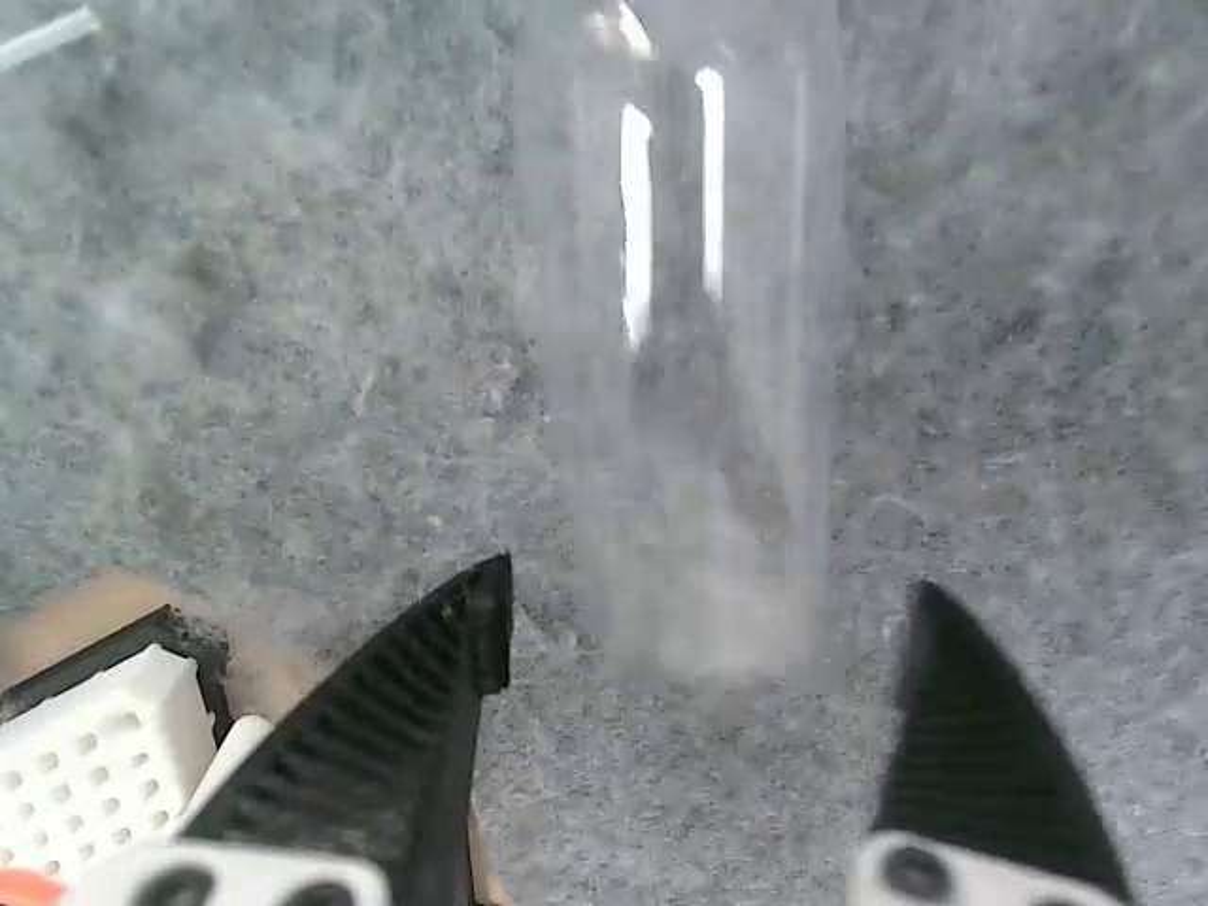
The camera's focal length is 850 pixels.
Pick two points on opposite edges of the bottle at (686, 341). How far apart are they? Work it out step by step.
Physical size ≈ 5.5 cm
Endpoints: (533, 341), (831, 341)
Apparent size = 831 − 533 = 298 px
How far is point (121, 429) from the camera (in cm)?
16.3
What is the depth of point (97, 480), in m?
0.167
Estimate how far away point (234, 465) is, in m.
0.166
